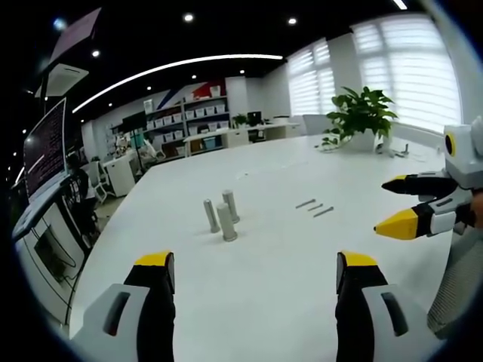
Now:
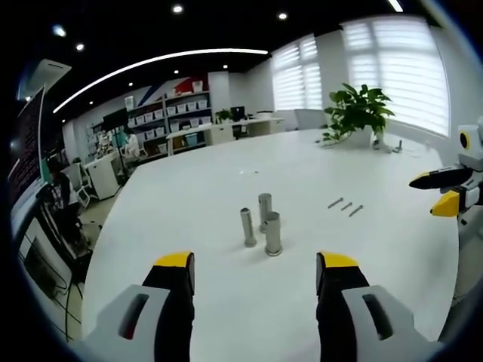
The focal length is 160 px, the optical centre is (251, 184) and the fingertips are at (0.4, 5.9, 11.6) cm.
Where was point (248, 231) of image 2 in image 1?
[212, 220]
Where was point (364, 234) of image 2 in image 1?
[323, 234]
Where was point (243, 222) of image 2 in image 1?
[207, 212]
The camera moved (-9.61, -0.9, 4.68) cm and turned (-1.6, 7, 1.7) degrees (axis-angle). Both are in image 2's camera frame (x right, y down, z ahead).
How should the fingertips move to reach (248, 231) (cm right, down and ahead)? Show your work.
Match in image 1: (212, 220)
Lens distortion: small
With the camera's turn undone = (212, 220) rotated by (1.6, -7, -1.7) degrees = (192, 218)
Shift in x = 192 - 248 = -56 px
Pixels from centre = 192 - 251 = -59 px
Depth = (focal length * move right - pixels from centre * move ahead) / shift = (160 * (-9.61) - (-59) * 4.68) / (-56) = (-1537.6 - (-276.12)) / (-56) = -1261.48 / (-56) = 22.5 cm
Right of the camera = (x - centre x) * depth / focal length = (248 - 251) * 22.5 / 160 = -0.4 cm
Down from the camera = (y - centre y) * depth / focal length = (231 - 184) * 22.5 / 160 = 6.6 cm
Offset = (right, down, depth) - fingertips = (-0.4, 6.6, 22.5) - (0.4, 5.9, 11.6) = (-0.8, 0.7, 10.9) cm
Would closing now pinch that exact spot? no
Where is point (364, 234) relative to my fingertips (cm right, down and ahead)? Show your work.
Match in image 1: (323, 234)
Lens distortion: too large to triangulate
Estimated depth ≈ 21.2 cm
Right of the camera ≈ 19.1 cm
Down from the camera ≈ 8.4 cm
Offset = (right, down, depth) - fingertips = (19.1, 8.4, 21.2) - (0.4, 5.9, 11.6) = (18.7, 2.5, 9.6) cm
Would closing now pinch that exact spot? no
